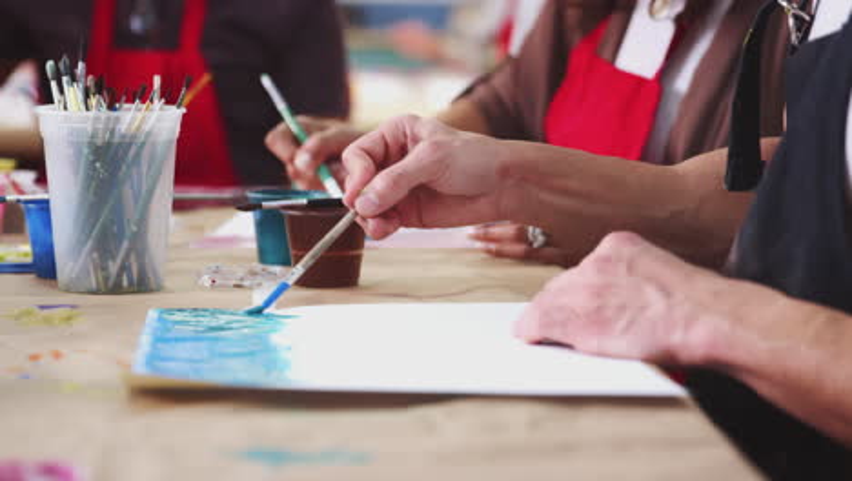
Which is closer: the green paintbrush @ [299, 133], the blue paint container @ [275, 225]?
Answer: The blue paint container is closer to the camera.
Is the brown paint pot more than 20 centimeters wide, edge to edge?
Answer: no
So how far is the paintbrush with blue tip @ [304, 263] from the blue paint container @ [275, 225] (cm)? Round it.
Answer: The distance is about 12 centimeters.
